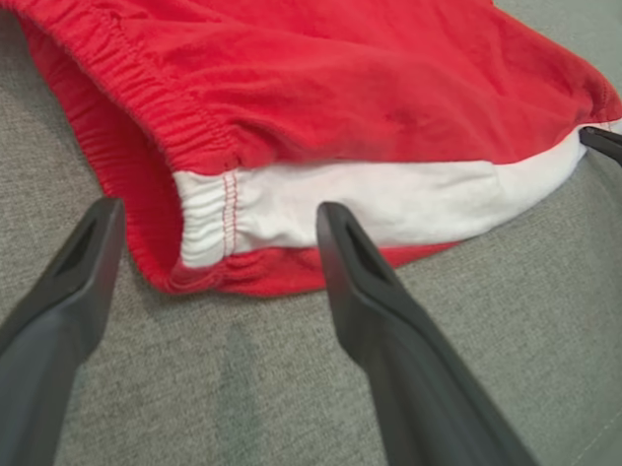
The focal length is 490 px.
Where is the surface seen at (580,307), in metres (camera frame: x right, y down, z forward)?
(0.115, 0.032, 0.240)

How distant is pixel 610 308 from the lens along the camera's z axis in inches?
10.06

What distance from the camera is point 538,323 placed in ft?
0.716

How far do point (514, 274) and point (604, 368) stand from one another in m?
0.064

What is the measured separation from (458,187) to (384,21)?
10.0 cm

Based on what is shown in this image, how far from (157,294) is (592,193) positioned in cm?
24.7

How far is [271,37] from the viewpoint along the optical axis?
144mm

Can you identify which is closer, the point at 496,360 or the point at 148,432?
the point at 148,432

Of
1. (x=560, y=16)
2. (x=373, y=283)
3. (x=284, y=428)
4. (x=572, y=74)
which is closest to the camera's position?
(x=373, y=283)

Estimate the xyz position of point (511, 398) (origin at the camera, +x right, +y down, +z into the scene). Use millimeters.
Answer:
(71, 59, 196)

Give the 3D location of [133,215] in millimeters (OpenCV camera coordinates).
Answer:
(-50, -5, 129)

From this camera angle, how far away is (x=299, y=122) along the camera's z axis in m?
0.133

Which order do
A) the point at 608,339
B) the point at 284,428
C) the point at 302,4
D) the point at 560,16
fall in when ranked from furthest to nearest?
1. the point at 560,16
2. the point at 608,339
3. the point at 302,4
4. the point at 284,428

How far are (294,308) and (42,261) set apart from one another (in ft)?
0.246

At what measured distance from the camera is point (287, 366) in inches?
5.67

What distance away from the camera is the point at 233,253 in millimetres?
124

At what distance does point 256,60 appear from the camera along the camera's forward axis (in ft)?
0.443

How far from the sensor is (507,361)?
200mm

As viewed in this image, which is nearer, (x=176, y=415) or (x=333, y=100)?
(x=176, y=415)

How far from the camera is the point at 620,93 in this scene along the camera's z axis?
0.381 metres

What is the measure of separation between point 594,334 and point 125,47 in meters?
0.230

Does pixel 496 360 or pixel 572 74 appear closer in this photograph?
pixel 496 360

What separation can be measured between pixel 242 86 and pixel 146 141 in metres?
0.033
